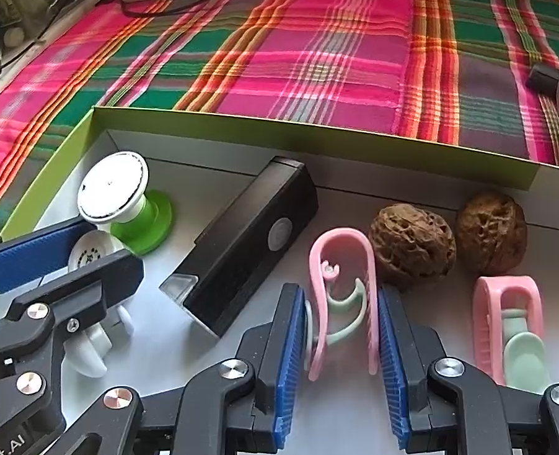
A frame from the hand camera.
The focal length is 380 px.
Please give distance of point (x=313, y=372) from point (x=104, y=214). I need it in inches. Round it.
4 in
Between point (x=175, y=133) and point (x=388, y=355), what's the distance, in inches? Round it.
5 in
Give me the range from the camera to point (x=388, y=355). I need it in inches. Round it.
4 in
Need the farther of point (x=104, y=214) and point (x=175, y=133) from the camera.
Point (x=175, y=133)
Need the farther of point (x=390, y=281) and point (x=80, y=217) from the camera.
Point (x=80, y=217)
Find out if point (x=313, y=372) is farther than 8 in from the camera
No
From this vantage point, how far off is point (x=365, y=306), in inches? Round it.
5 in
